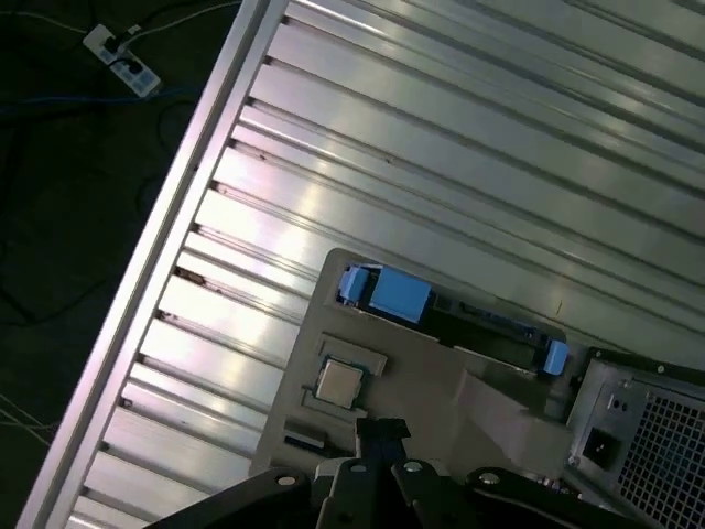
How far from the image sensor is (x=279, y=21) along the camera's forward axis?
1.255 feet

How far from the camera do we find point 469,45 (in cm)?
38.8

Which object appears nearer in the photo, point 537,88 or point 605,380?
point 605,380

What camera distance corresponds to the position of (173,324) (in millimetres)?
373

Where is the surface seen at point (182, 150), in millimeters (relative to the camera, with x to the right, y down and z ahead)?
(-145, -104, 375)

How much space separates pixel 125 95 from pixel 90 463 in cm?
114.1

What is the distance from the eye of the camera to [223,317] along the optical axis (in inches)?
14.65

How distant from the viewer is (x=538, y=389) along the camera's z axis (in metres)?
0.370

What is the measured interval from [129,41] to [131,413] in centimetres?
121.2

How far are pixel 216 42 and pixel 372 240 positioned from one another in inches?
44.41

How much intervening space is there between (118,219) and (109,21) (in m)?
0.565

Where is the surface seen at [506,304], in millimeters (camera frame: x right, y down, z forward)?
(135, 29, 378)

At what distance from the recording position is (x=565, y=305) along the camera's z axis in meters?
0.380

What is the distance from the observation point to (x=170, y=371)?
0.372m

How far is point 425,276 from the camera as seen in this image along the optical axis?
378mm

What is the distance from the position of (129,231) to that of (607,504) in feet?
4.038

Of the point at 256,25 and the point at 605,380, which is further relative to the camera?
the point at 256,25

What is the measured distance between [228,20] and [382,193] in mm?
1134

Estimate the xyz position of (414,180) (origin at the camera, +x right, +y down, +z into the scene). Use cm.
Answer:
(5.6, -7.9, 38.2)

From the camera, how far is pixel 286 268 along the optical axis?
1.229 ft
